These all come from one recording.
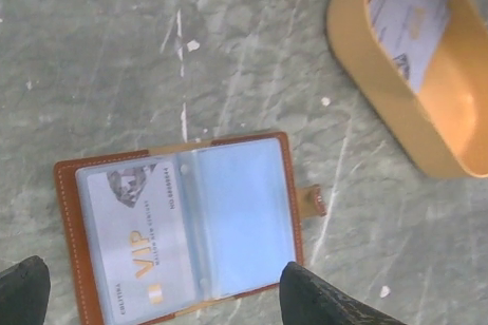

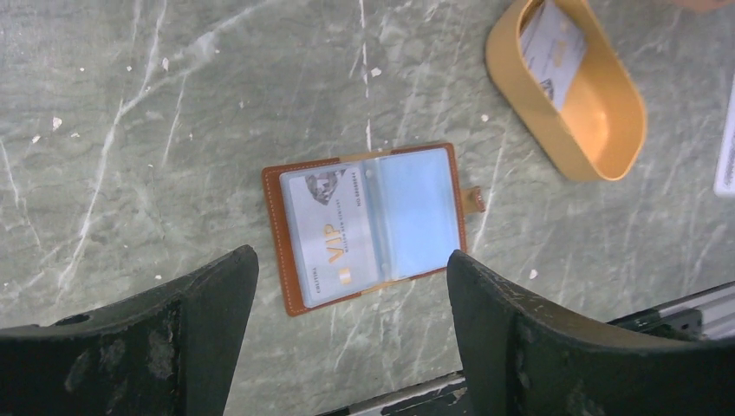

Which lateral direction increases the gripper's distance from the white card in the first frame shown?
left

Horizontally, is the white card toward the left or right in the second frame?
right

